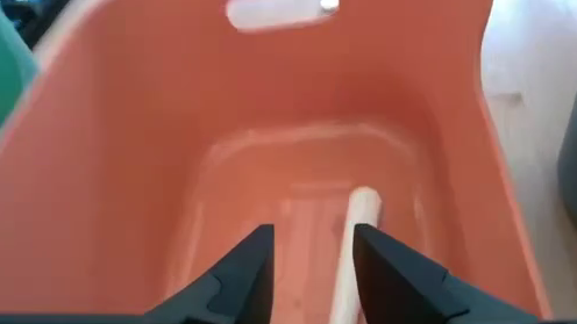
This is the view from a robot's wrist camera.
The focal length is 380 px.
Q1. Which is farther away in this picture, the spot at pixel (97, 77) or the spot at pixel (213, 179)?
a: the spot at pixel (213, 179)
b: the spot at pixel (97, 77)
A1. a

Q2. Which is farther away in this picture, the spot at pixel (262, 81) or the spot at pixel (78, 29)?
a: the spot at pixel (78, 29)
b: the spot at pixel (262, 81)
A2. b

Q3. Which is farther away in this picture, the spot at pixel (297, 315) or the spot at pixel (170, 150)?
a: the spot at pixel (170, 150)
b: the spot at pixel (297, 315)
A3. a

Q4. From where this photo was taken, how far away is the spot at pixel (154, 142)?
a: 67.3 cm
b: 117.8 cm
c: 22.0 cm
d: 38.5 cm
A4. c

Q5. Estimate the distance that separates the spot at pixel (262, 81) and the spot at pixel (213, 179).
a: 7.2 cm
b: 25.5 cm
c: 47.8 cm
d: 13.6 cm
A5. a

